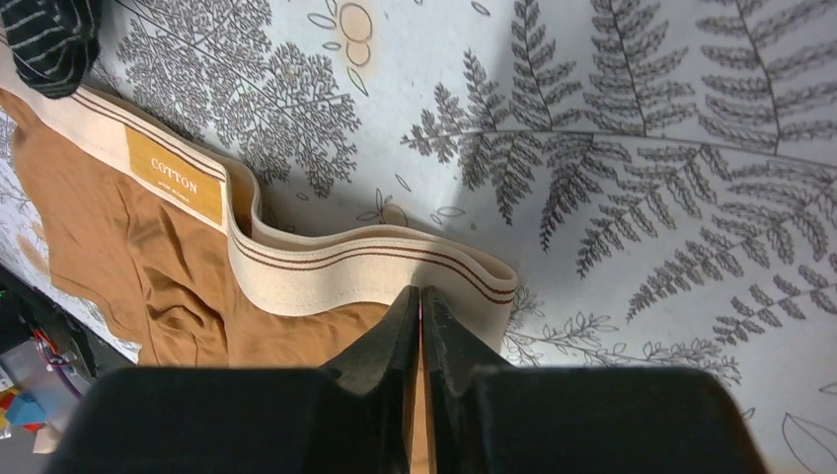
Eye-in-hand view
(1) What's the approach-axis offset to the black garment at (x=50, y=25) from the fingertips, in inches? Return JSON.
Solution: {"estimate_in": 2.3}
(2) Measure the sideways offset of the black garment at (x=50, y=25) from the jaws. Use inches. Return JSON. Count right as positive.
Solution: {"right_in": -4.7}
